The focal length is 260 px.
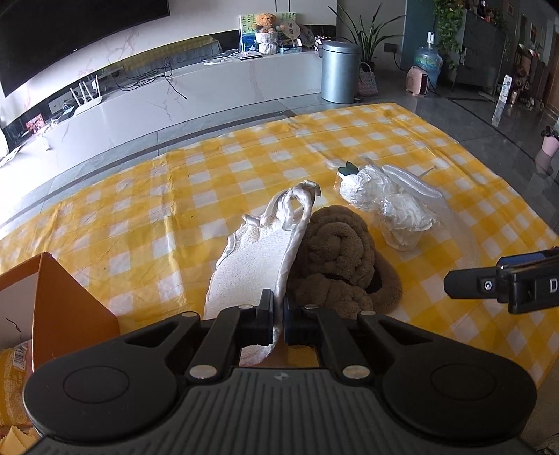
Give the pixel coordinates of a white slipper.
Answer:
(255,259)

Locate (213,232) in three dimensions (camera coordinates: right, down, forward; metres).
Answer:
(-0.073, -0.001, 0.278)

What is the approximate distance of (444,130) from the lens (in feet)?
4.214

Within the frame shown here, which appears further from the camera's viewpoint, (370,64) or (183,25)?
(370,64)

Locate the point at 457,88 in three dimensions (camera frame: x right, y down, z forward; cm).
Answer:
(191.5, -157.6, 200.7)

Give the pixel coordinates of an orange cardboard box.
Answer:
(59, 301)

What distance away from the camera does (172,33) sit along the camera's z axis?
1115mm

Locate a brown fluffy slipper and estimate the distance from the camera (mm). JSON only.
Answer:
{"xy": [335, 259], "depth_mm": 201}

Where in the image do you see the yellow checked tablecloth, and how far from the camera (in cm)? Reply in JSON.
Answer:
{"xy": [146, 224], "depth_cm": 29.3}

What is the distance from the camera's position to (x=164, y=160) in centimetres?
38.6

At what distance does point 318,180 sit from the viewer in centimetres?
33.0

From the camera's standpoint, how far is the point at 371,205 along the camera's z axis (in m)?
0.247

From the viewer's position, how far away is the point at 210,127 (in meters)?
1.277

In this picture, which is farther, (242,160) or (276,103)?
(276,103)

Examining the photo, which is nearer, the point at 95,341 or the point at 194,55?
the point at 95,341

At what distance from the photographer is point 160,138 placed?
125.1 cm

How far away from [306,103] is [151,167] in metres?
1.334

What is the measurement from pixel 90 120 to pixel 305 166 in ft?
4.626

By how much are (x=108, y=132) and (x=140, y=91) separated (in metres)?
0.301

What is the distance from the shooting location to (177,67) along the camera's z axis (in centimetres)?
126.6

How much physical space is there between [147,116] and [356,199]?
142.0 centimetres
